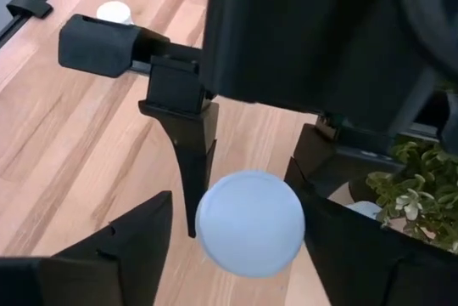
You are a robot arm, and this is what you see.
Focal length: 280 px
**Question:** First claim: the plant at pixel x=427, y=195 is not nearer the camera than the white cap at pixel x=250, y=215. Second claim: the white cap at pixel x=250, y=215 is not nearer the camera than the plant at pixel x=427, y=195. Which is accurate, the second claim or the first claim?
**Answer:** the first claim

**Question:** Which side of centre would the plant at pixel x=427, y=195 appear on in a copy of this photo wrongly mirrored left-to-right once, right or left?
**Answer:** left

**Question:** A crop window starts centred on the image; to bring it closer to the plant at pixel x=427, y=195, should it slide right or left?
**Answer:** right

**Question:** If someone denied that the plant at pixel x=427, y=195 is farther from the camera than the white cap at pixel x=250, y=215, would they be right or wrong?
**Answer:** wrong

